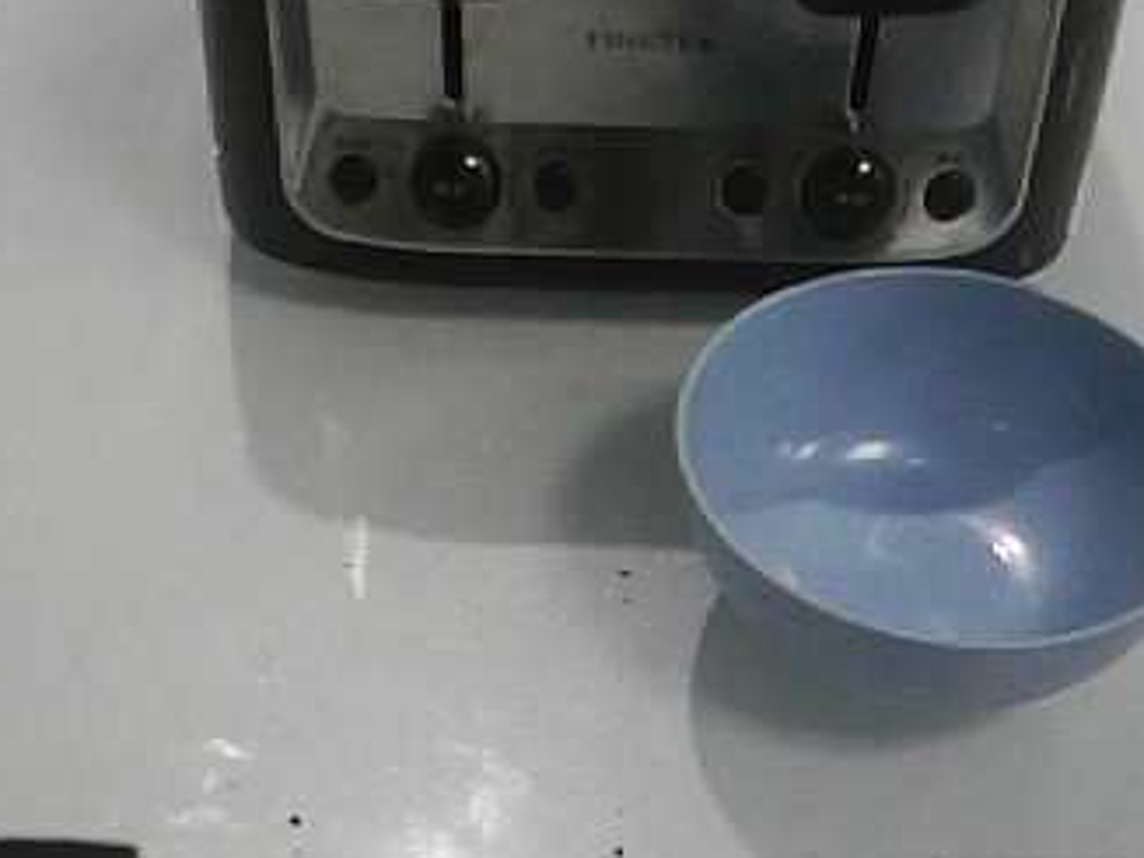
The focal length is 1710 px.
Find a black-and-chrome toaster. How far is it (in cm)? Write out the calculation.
Location: (718, 50)
Endpoints: (208, 50), (1107, 50)
Span in the image = 1107 - 208 = 899 px
True span ~ 25.2 cm
Depth = focal length * true span / span in the image = 1710 * 25.2 / 899 = 47.9 cm
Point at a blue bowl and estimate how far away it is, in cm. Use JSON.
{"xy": [960, 488], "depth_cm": 48.0}
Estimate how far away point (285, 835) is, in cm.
41.1
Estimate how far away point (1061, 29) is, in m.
0.471
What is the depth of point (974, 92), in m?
0.488
